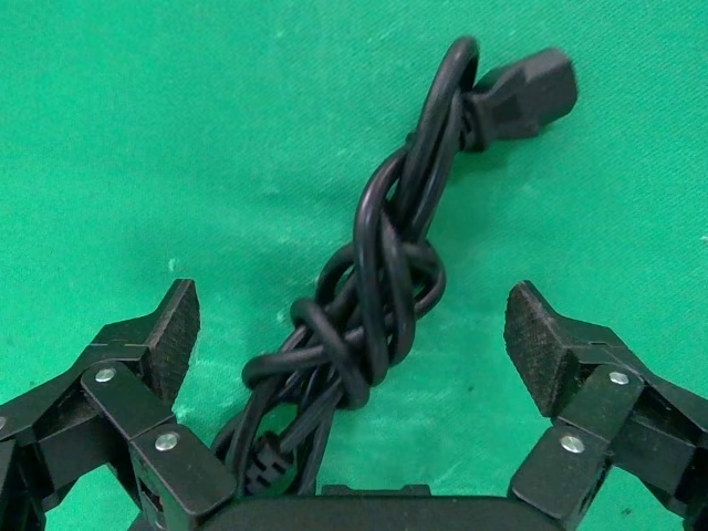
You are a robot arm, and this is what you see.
Tell me the distance from the viewpoint to pixel <472, 77>. Give it in centimetres. Leave out the unit.
16.0
Report the point-to-point distance between pixel <472, 77> and pixel <649, 248>. Give it in centimetres. Leave out the unit.
9.4
What is the depth value of pixel <53, 309> (centimetres)? Leave out the unit.
17.9
Give me the depth of pixel <385, 84>. Give it in centimetres. Leave out the unit.
17.5
